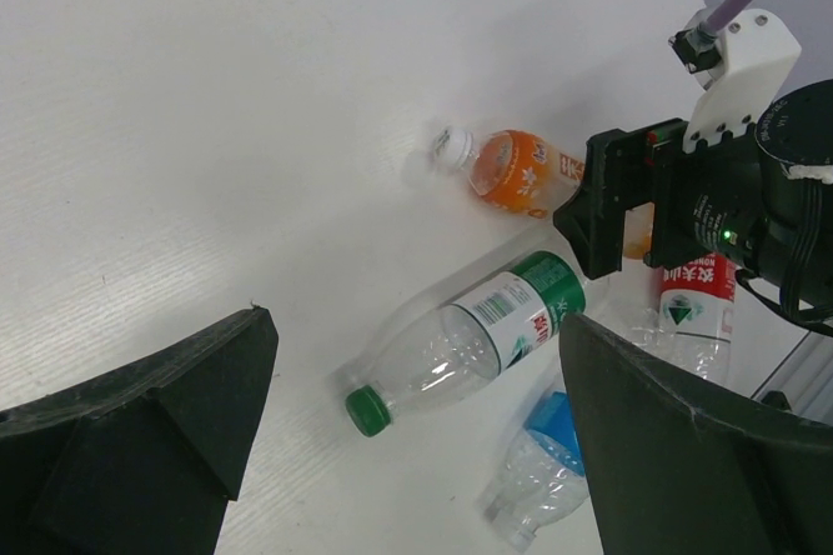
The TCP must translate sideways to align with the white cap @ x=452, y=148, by 2 cm to the right.
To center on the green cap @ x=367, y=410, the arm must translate left.
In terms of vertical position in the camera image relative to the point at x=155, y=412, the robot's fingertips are further up.
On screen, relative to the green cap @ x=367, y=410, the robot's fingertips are higher.
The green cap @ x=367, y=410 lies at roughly 37 cm from the camera.
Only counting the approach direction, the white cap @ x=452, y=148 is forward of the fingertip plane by 27 cm.
